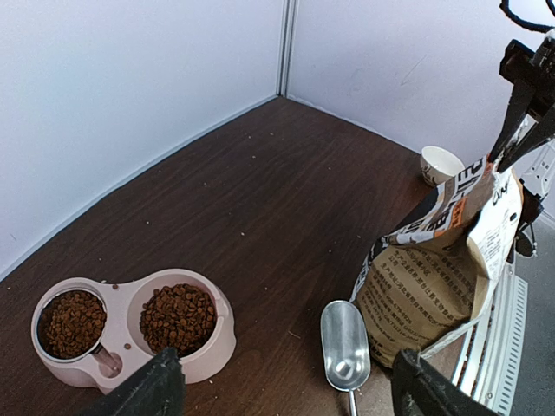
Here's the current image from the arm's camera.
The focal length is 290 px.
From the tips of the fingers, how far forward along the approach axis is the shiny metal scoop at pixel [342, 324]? around 19.2 cm
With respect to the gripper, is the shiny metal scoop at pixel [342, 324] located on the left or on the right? right
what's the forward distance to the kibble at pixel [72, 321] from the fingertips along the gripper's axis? around 14.6 cm
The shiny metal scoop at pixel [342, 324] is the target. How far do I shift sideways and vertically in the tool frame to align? 6.7 cm to the right; 17.4 cm down
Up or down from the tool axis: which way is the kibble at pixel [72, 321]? down
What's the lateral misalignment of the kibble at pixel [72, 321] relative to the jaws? 28.0 cm to the left
